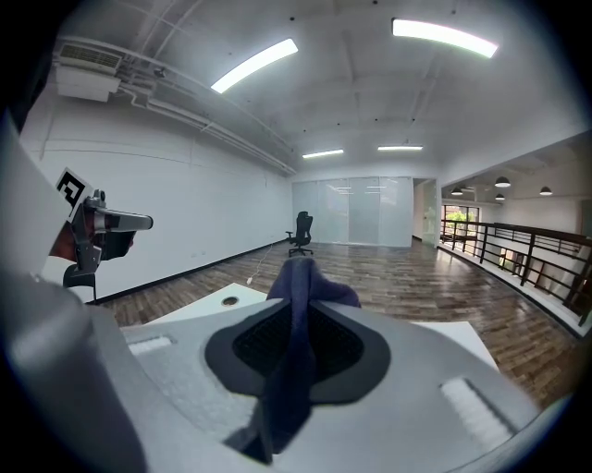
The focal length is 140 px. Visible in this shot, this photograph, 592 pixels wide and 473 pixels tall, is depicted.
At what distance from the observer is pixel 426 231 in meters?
3.58

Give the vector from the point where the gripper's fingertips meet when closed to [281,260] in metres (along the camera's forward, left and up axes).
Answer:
(2.828, 0.417, -0.527)

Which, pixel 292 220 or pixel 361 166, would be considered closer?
pixel 361 166

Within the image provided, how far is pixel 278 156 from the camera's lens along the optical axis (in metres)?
3.91

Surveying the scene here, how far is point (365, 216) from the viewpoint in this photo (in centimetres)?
395.3

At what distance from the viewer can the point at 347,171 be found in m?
3.97

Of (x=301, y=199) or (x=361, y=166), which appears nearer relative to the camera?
(x=361, y=166)

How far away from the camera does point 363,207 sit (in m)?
3.95

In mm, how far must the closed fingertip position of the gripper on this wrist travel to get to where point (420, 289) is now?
2203

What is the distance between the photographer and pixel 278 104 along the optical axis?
2.27 metres

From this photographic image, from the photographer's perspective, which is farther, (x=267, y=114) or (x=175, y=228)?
(x=267, y=114)

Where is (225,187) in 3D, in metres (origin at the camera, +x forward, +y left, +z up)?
(2.644, 1.603, 0.987)

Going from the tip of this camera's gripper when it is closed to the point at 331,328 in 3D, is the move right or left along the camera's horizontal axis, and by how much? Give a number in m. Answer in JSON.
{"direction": "right", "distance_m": 0.027}

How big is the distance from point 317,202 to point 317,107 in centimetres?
269.3

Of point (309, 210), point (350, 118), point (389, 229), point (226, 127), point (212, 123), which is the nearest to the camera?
point (212, 123)

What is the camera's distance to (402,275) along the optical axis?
1.94 metres

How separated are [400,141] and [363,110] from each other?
1696mm

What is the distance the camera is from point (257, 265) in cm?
265.6

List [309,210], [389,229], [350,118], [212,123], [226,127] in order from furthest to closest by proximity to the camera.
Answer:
[309,210] → [389,229] → [350,118] → [226,127] → [212,123]

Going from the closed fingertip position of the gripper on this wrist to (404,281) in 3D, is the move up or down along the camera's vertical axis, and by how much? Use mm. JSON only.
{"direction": "down", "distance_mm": 654}

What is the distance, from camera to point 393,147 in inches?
100.64

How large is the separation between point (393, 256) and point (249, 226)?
3545 millimetres

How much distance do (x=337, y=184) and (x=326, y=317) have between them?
4.51 meters

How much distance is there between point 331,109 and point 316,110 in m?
0.33

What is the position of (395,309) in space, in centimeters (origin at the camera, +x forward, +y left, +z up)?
(121.3, -99.7, -81.0)

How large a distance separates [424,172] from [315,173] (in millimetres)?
3349

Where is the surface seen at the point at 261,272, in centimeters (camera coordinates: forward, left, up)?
(233.8, 70.1, -68.3)
